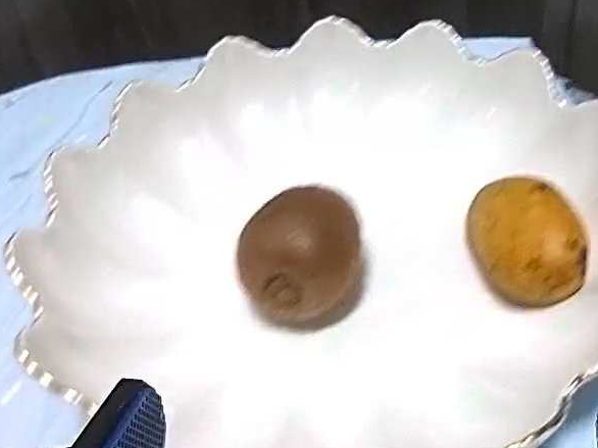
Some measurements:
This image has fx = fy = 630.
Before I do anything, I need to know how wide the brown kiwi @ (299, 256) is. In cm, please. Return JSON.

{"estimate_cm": 5}

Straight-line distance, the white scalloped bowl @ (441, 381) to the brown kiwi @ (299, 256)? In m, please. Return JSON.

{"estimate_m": 0.08}

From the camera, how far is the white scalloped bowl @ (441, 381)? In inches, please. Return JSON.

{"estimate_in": 10}

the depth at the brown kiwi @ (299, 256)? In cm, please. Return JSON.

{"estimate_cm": 26}

